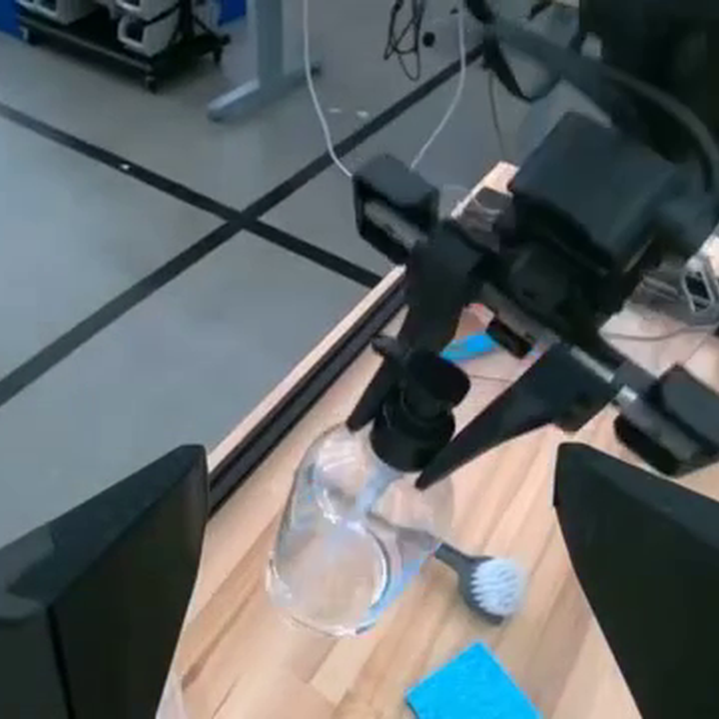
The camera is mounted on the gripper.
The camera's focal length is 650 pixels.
<question>With only the camera's flash as light, would the blue sponge at x=468, y=690 receive more flash light than the bottle at x=366, y=526?
a: yes
b: no</question>
<answer>b</answer>
<question>Which half of the photo could be discarded by mistake without losing the blue sponge at x=468, y=690, left or right?
a: right
b: left</question>
<answer>b</answer>
<question>Taking the blue sponge at x=468, y=690 as zero, is the gripper's sideways error toward the camera's left or right?
a: right
b: left</question>
<answer>b</answer>
